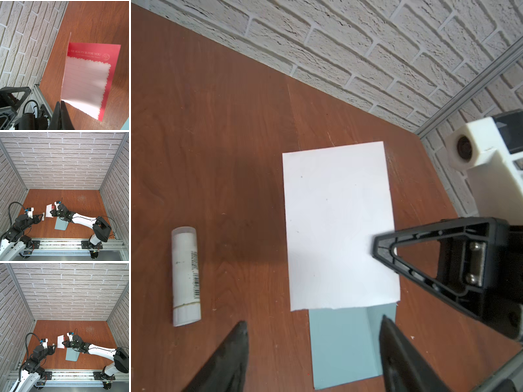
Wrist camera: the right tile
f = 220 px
**How big is the sideways gap from the hand to the letter at <336, 221>, and which way? Tell me briefly.**
Roughly 0.7 inches right.

**how far ahead of the gripper tips is the letter at <336, 221> along its axis
Tell me briefly.**
It's 3.4 inches.

